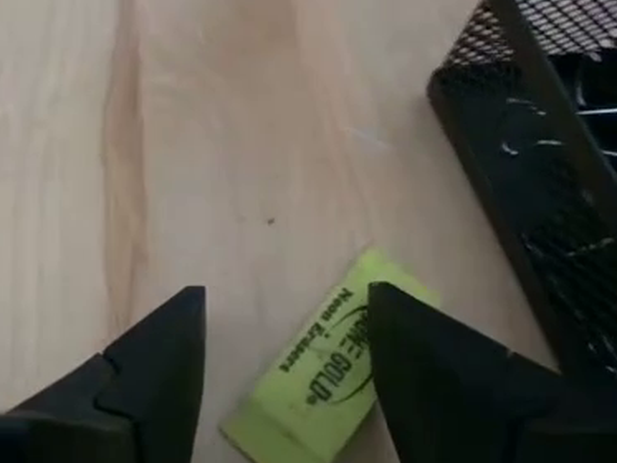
Operator: What depth does the camera see the spot at (301, 276) at? A rough figure will do. Reply in plain English.
Robot: 11 cm or so.
Operator: How much farther than the spot at (467, 396) is the spot at (550, 95) from the camera? A rough figure will do. Reply in plain English.
Robot: The spot at (550, 95) sits 4 cm further back.
Operator: depth check: the spot at (465, 417) vs the spot at (325, 435), which is farther
Reply in plain English.
Robot: The spot at (325, 435) is the farther one.
